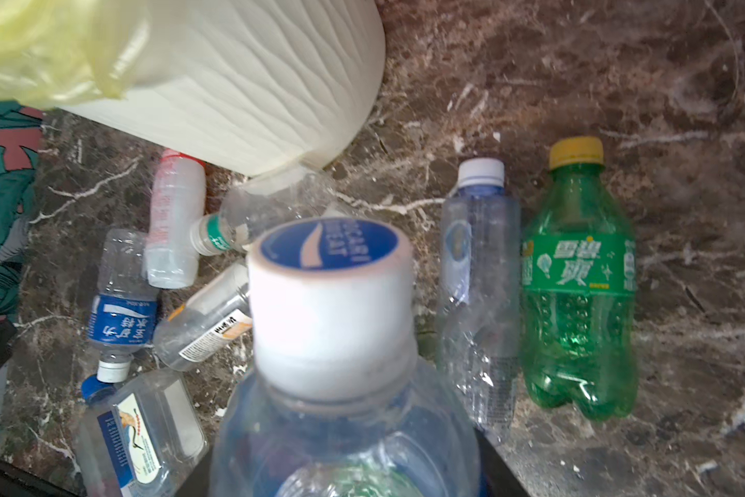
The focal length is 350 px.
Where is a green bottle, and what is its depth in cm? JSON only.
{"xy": [577, 262], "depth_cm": 20.2}
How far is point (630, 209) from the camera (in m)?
0.25
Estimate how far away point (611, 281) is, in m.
0.20
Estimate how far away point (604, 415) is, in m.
0.20
